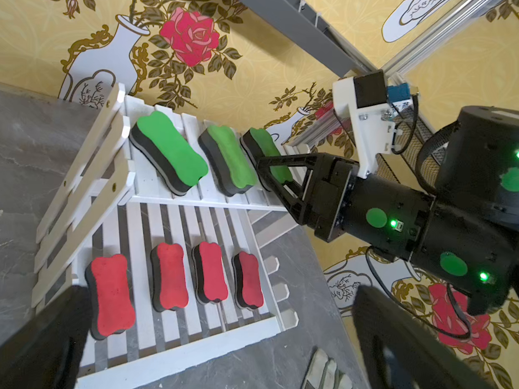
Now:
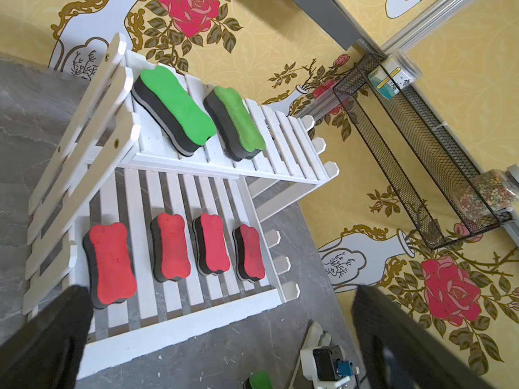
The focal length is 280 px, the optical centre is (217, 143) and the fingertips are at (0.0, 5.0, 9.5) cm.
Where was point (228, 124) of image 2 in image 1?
[221, 162]
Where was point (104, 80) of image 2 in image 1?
[106, 122]
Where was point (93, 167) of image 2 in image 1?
[96, 203]
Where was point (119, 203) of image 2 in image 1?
[121, 233]
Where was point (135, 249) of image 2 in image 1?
[135, 279]
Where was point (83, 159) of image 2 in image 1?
[88, 193]
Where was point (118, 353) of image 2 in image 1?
[117, 384]
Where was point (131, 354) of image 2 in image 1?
[130, 385]
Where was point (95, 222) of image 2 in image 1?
[97, 253]
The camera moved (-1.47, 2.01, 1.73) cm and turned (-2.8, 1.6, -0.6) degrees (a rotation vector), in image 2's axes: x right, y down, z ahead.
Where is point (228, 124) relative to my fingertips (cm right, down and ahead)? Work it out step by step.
In image 1: (221, 162)
Lens distortion: small, but non-square pixels can throw off triangulation
Estimated depth ≈ 26.0 cm
Right of the camera ≈ 1.0 cm
Down from the camera ≈ -1.6 cm
Offset = (right, down, depth) - fingertips = (1.0, -1.6, 26.0) - (0.0, 5.0, 9.5) = (1.0, -6.6, 16.5) cm
Would closing now pinch that exact spot? no
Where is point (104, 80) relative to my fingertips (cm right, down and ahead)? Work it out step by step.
In image 1: (106, 122)
Lens distortion: small, but non-square pixels can throw off triangulation
Estimated depth ≈ 24.0 cm
Right of the camera ≈ -9.7 cm
Down from the camera ≈ -5.1 cm
Offset = (right, down, depth) - fingertips = (-9.7, -5.1, 24.0) - (0.0, 5.0, 9.5) = (-9.7, -10.1, 14.5) cm
Would closing now pinch that exact spot? no
